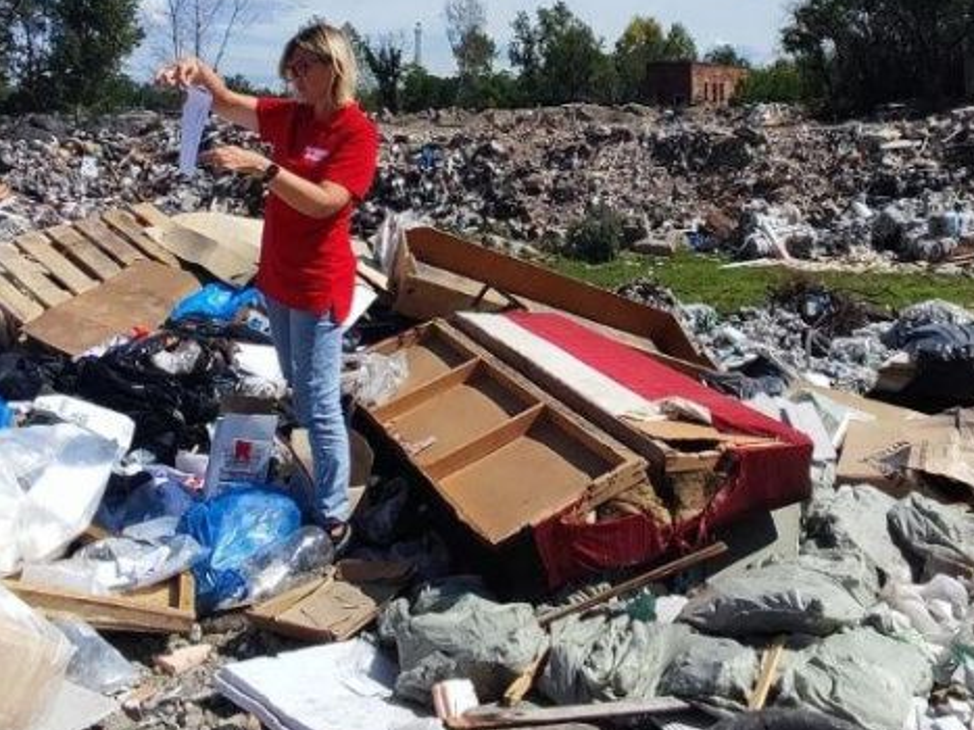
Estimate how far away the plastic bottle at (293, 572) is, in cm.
397.7
